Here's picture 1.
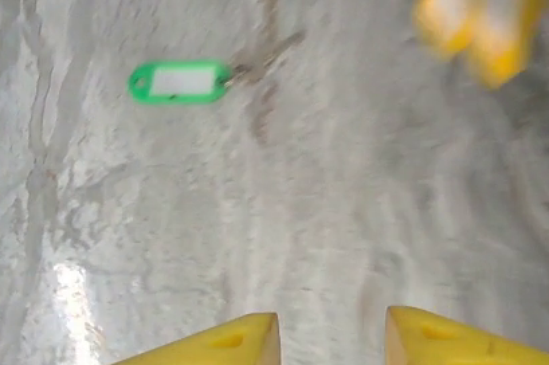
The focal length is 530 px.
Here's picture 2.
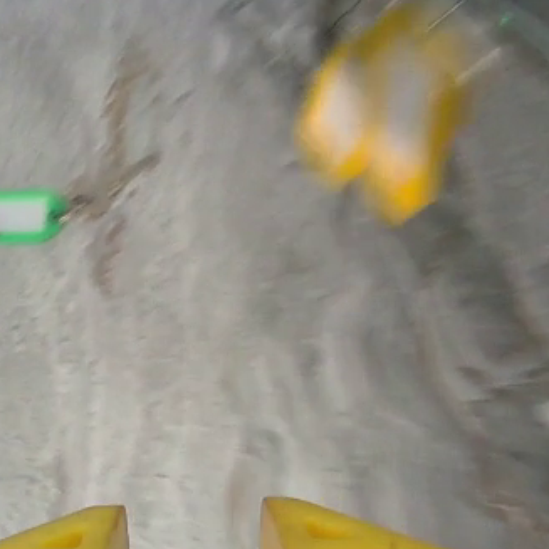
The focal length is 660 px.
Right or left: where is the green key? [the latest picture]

Left

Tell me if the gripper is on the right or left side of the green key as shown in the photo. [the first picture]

Right

